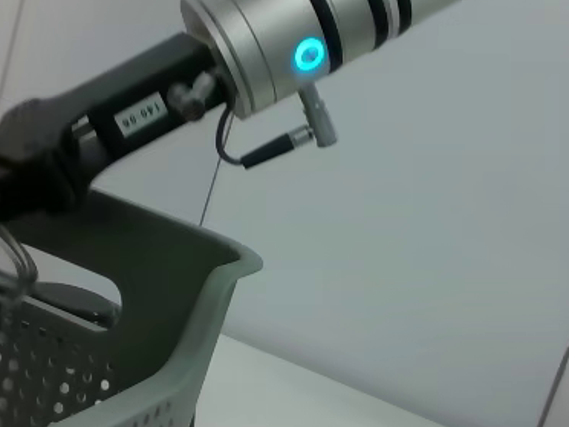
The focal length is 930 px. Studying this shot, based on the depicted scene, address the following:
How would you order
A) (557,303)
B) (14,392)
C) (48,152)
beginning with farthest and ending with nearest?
(557,303) > (14,392) > (48,152)

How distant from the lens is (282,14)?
40.4 centimetres

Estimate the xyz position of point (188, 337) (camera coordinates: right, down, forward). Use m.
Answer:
(-0.034, 0.044, 0.331)

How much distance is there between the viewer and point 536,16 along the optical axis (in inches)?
33.70

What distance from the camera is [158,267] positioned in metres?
0.416

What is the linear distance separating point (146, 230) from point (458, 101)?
0.524m

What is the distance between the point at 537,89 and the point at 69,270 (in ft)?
1.461

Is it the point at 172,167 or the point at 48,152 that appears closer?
the point at 48,152

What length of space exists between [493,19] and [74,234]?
55.3 cm

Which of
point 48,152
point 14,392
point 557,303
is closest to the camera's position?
point 48,152

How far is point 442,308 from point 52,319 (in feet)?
1.718

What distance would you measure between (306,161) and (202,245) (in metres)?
0.526

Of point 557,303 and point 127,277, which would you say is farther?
point 557,303

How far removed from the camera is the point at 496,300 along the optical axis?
0.875 metres

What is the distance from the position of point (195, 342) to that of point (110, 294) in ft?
1.672

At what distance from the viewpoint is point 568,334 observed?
2.810 feet

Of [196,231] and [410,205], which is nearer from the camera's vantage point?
[196,231]

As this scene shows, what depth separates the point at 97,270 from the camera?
428 mm

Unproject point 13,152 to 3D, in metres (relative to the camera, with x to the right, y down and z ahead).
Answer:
(-0.112, -0.025, 0.384)

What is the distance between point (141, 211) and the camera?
16.55 inches

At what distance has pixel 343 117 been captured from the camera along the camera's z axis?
0.911m

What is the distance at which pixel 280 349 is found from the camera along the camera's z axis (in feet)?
3.080

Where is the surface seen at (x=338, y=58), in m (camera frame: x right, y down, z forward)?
(0.024, -0.069, 0.422)
